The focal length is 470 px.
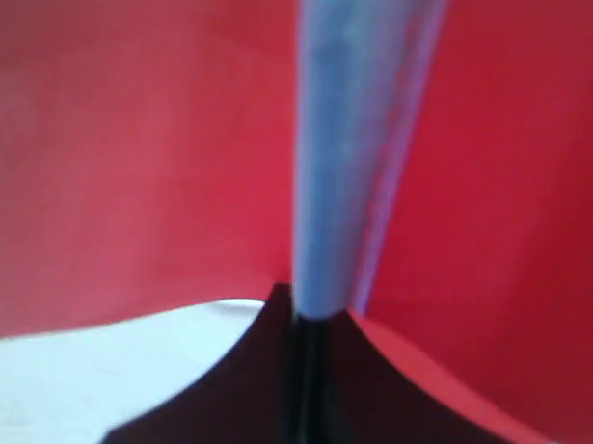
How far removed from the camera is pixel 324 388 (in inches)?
3.02

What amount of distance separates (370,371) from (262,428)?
2.5 cm

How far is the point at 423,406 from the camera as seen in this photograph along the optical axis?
0.068 metres

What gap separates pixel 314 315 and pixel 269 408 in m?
0.038

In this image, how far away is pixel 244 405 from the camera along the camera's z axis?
0.068 meters

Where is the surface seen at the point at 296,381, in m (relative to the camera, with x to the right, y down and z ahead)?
(0.000, 0.031, 0.095)

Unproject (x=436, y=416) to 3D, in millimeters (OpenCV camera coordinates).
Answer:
(18, 26, 65)

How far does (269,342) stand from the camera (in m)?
0.090

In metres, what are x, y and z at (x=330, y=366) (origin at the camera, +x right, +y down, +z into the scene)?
(0.006, 0.024, 0.082)

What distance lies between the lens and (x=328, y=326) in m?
0.097

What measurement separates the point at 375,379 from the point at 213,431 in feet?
0.093

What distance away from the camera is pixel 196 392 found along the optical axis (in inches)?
2.87

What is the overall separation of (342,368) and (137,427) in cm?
3.3

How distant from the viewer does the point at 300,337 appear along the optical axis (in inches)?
3.83

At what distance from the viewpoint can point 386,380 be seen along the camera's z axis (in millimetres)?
76

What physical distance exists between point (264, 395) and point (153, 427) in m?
0.017

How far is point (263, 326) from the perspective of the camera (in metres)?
0.097
